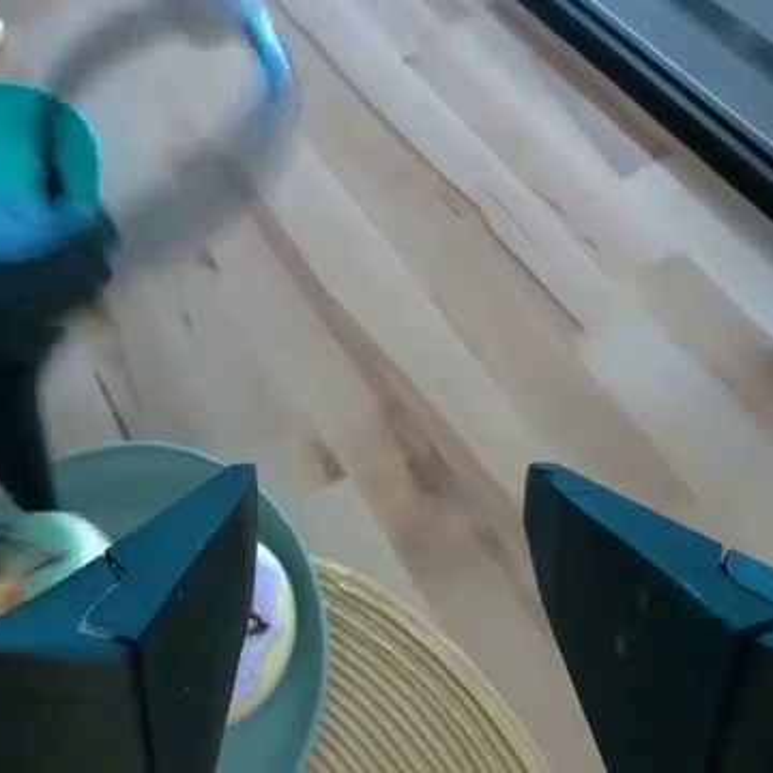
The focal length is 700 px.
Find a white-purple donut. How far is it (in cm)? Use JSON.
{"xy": [269, 636], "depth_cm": 27.7}
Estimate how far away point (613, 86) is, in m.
0.436
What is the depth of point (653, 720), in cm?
7.4
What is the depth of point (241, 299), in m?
0.387
